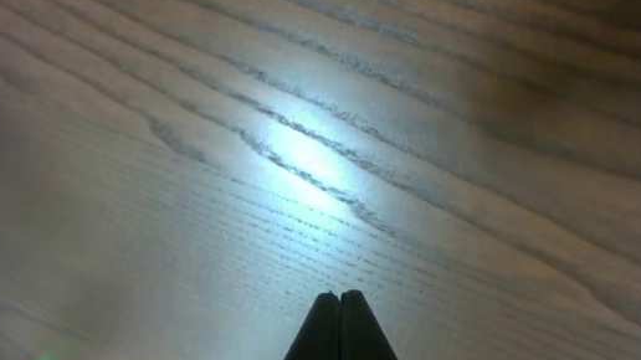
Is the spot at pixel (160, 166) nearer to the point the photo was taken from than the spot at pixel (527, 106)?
No.

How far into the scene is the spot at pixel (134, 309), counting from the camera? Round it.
0.24 m.

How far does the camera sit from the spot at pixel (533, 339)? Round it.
0.15 m.

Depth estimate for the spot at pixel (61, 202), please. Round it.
0.22 m.

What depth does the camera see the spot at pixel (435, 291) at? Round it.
0.16 m.

